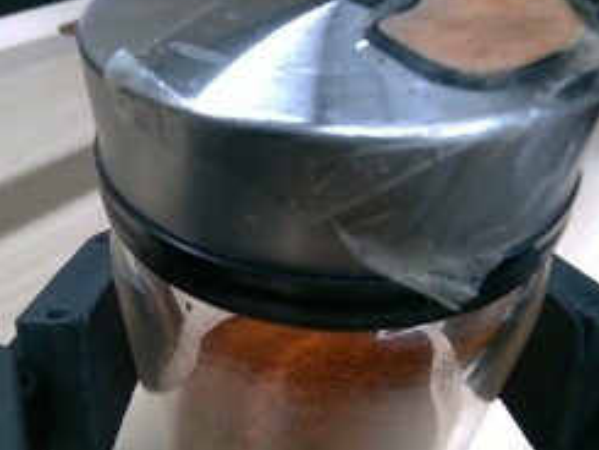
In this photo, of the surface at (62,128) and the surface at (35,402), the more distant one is the surface at (62,128).
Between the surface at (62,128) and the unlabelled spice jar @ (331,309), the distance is 305 mm.
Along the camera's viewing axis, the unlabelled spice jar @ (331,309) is 56 mm out.
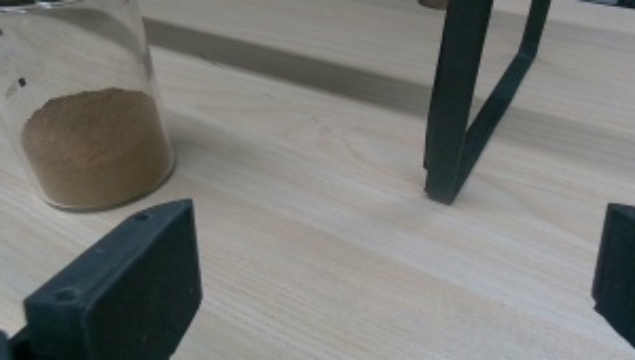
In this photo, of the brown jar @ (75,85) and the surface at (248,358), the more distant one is the brown jar @ (75,85).
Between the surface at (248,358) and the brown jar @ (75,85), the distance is 84 mm.
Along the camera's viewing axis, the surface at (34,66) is 122 mm out.
